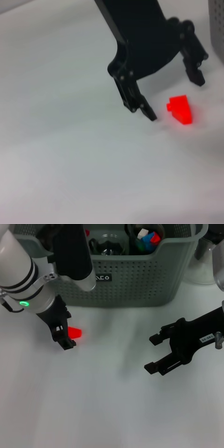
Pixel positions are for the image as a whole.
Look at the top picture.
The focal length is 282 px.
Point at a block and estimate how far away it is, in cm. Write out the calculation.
Pixel: (181, 109)
Edges: (176, 96), (182, 124)
Span in pixels = √((182 − 176)² + (124 − 96)²) = 29 px
Physical span ≈ 3.3 cm
Depth = focal length × physical span / span in pixels = 282 × 3.3 / 29 = 32.1 cm
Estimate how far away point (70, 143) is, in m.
0.35
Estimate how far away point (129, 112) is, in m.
0.35
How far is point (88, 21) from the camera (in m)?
0.53
